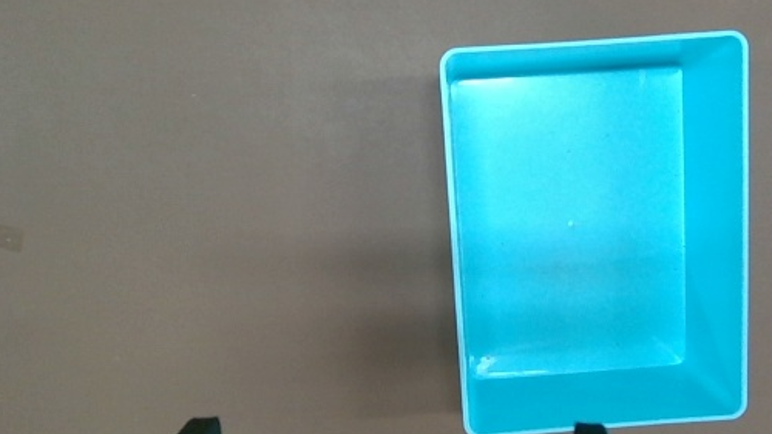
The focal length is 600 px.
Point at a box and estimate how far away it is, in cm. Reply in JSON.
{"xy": [599, 235], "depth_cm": 58.1}
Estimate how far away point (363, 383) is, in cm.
59.8
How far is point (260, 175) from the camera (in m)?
0.57
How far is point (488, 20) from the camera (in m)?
0.56
